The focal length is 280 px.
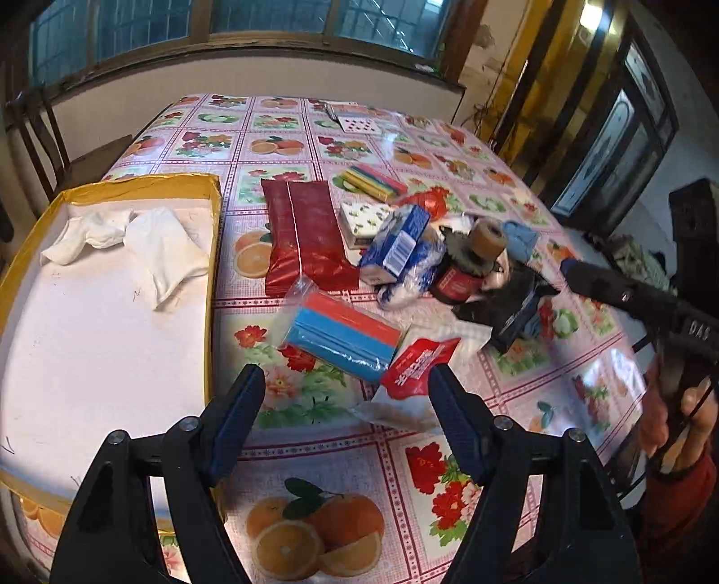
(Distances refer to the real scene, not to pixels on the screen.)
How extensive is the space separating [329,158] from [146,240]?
0.303m

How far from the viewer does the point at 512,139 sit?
117.7 centimetres

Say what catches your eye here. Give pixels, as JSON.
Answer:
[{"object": "yellow-rimmed box", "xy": [211, 251]}]

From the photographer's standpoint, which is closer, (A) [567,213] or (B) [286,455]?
(B) [286,455]

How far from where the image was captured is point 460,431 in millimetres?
76

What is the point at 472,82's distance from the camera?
1090 millimetres

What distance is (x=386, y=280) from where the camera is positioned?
23.3 cm

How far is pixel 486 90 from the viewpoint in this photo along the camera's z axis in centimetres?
111.7

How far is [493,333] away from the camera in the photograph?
0.232 meters

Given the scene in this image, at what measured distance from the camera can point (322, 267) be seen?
240 mm

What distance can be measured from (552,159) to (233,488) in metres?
1.938

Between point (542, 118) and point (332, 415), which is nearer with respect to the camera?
point (332, 415)

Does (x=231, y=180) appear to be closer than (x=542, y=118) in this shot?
Yes

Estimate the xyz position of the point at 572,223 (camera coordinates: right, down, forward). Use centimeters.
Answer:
(265.7, -82.6, 235.5)

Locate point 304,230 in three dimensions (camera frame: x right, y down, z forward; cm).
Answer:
(-3.9, -6.1, 25.6)

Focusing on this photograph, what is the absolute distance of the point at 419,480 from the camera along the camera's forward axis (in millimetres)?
163

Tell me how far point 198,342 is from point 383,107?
145.5 centimetres

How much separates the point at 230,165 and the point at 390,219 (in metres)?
0.254
